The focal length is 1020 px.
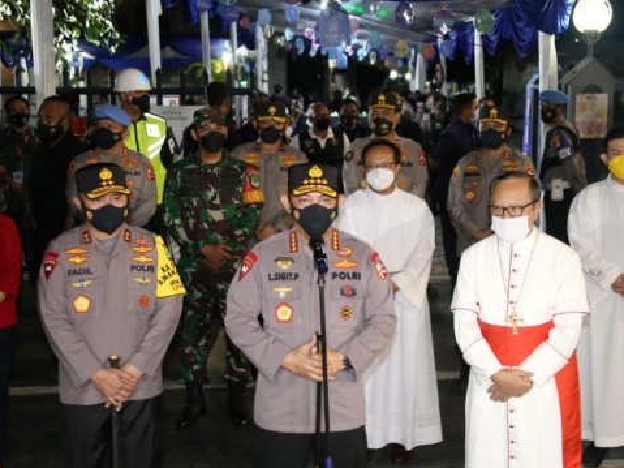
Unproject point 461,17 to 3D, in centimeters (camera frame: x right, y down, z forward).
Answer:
(289, -416, 1963)

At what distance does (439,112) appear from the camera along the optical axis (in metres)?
21.1

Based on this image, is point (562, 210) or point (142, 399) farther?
point (562, 210)

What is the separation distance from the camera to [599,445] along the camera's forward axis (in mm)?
6494

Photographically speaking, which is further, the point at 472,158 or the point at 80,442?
the point at 472,158

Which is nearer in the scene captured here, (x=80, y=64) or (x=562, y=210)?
(x=562, y=210)

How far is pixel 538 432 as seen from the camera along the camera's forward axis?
479 centimetres

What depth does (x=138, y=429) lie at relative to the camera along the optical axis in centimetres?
511

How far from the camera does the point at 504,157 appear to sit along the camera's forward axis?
7974 mm

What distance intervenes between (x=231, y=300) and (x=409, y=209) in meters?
2.14

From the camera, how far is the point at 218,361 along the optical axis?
922cm

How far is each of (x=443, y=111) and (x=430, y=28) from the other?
94.6 inches

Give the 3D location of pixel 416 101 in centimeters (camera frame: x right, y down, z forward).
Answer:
(278, -355, 2719)

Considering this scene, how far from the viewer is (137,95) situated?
9.01 meters

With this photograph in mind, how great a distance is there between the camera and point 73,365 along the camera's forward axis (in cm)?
492

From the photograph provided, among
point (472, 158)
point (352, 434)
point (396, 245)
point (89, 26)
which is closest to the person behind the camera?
point (352, 434)

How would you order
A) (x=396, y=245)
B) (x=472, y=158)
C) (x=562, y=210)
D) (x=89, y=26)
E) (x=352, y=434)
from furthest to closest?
(x=89, y=26) → (x=562, y=210) → (x=472, y=158) → (x=396, y=245) → (x=352, y=434)

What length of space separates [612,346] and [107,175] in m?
3.47

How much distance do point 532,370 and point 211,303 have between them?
3.15 m

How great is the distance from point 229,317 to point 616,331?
9.62 feet

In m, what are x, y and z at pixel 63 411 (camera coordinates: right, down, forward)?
(-1.24, 0.89, 5.09)

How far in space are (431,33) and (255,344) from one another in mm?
19216

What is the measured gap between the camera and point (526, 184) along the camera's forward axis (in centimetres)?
492
